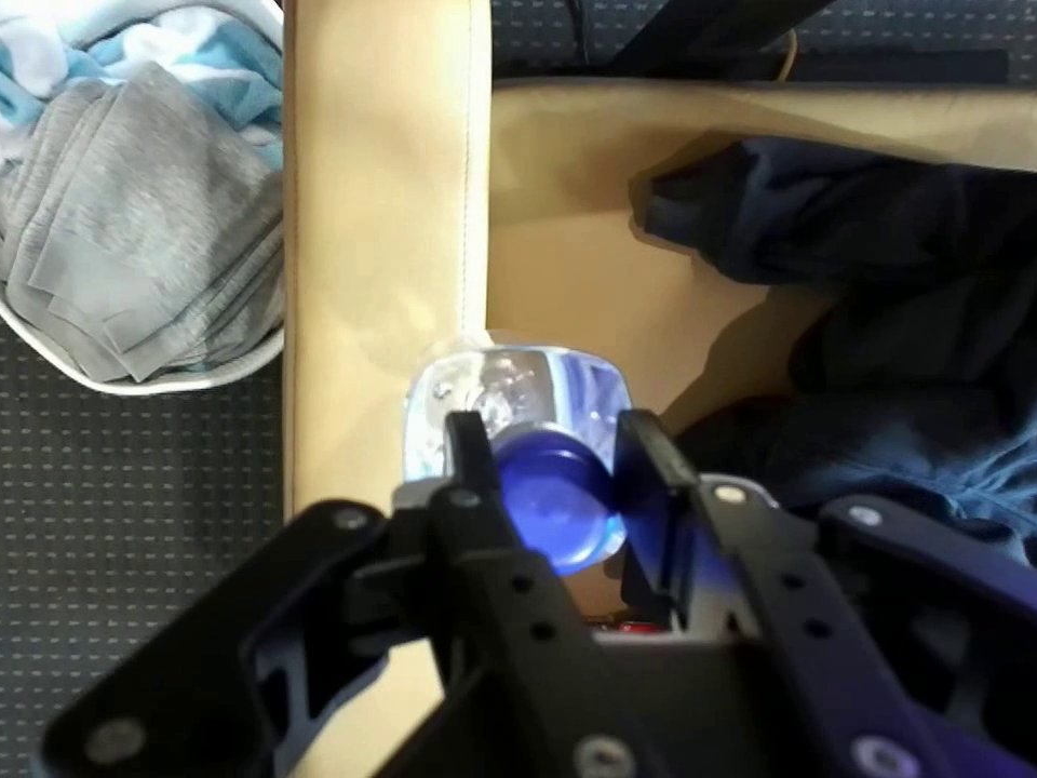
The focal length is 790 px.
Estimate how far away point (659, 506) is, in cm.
14.2
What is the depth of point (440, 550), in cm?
11.7
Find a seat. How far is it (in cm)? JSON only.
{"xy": [434, 158], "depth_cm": 39.5}
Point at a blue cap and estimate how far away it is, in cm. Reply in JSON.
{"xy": [554, 473], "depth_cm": 16.8}
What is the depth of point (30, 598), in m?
1.135
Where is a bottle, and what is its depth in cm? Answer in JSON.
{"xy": [544, 392], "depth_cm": 19.5}
